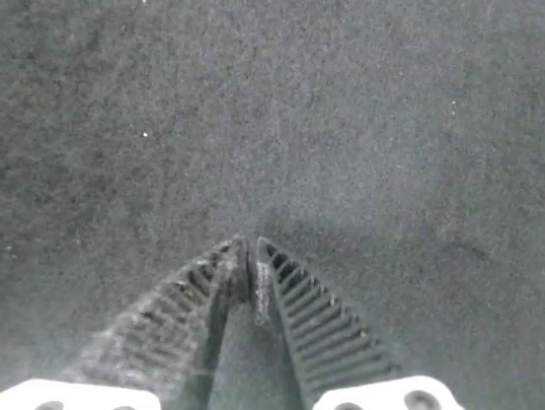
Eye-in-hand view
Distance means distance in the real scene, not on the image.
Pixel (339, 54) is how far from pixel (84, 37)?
0.078 metres

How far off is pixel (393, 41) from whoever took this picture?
0.147 metres

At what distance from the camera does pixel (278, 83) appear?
0.143 metres

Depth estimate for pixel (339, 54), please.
0.145 metres

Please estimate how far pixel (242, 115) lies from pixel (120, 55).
0.041 metres

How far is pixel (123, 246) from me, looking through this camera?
0.138 metres

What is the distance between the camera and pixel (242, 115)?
0.141 metres

